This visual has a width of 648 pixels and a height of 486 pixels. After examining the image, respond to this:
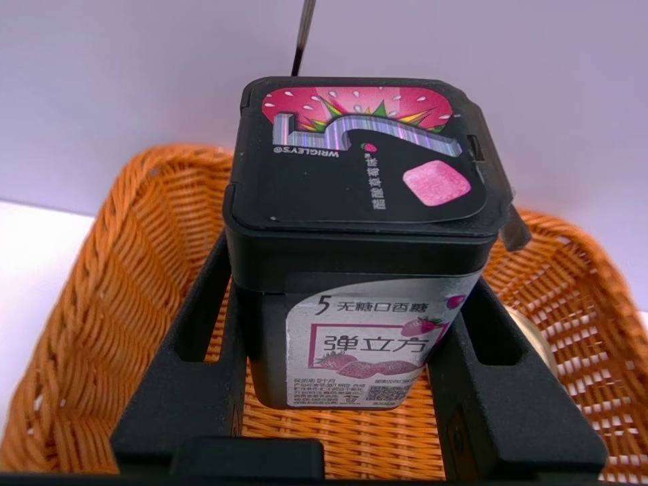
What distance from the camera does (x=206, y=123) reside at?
245mm

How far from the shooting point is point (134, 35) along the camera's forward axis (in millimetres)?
205

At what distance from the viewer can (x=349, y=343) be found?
0.087 metres

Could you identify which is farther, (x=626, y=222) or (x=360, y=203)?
(x=626, y=222)

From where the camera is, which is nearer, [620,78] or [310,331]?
[310,331]

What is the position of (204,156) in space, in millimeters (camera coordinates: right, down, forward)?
(-69, -50, 248)

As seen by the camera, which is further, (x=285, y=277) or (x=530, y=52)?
(x=530, y=52)

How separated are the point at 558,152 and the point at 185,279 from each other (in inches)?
9.34

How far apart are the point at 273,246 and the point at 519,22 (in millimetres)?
192

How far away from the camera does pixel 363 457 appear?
246 millimetres

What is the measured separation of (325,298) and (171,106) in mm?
201

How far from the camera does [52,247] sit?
0.287m

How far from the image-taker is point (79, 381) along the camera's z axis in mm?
173

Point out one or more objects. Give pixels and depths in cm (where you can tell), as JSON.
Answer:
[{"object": "pink-white label", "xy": [368, 344], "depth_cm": 8.7}, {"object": "round tin", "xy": [535, 337]}]

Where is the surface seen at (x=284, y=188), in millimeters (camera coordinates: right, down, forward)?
(-6, -9, 69)

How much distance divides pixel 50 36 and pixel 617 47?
270 millimetres

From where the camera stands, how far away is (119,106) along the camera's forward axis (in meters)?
0.237

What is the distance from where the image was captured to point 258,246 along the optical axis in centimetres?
6.6
